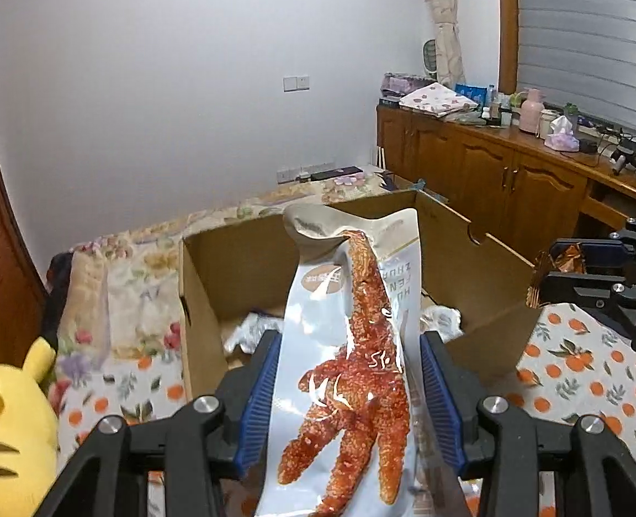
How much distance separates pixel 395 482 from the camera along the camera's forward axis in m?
0.087

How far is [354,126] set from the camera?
2186mm

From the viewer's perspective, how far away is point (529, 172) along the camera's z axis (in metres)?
1.241

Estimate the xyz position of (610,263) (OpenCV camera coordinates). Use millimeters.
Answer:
(180, 4, 152)

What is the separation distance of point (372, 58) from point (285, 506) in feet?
7.820

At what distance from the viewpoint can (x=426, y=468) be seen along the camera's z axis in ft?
0.300

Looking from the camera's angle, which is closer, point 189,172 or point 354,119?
point 189,172

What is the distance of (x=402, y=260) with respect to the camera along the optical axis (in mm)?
143

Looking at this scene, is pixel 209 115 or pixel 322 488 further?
pixel 209 115

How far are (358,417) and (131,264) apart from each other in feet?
3.720

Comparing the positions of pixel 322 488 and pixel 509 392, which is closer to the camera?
pixel 322 488

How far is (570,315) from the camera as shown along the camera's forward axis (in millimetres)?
361

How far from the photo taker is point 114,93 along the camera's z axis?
1.457 metres

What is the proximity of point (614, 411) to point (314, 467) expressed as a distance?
0.358 meters

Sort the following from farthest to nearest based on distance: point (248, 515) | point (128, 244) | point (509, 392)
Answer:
point (128, 244), point (509, 392), point (248, 515)

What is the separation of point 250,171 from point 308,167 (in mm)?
396

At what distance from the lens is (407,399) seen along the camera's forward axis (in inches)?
4.18

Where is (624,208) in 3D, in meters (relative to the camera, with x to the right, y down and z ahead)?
(1.162, -0.188, 0.890)

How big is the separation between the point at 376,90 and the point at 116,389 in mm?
2288

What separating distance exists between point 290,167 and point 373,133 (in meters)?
0.652

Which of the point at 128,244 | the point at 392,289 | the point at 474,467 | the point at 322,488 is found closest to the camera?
the point at 474,467

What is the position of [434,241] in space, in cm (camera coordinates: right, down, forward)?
(14.4, -2.1, 40.3)

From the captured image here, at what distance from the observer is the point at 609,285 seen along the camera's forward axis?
5.19 inches
